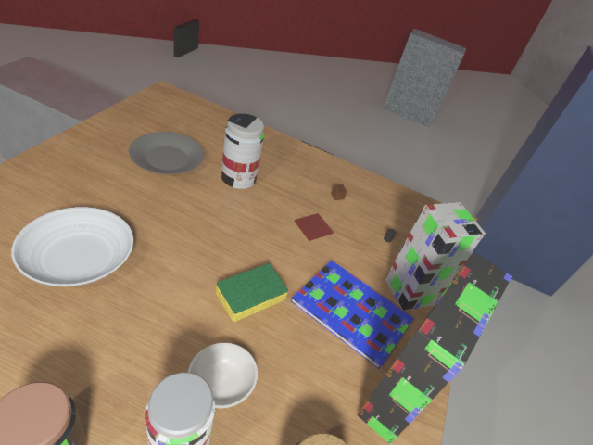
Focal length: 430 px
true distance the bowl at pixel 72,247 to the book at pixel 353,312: 47cm.
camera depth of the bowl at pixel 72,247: 71cm.
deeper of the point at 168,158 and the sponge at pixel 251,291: The point at 168,158.
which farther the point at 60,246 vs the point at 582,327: The point at 582,327.
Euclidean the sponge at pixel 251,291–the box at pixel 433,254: 29cm.
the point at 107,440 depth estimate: 53cm.
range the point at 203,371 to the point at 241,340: 7cm.
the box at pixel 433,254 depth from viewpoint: 66cm.
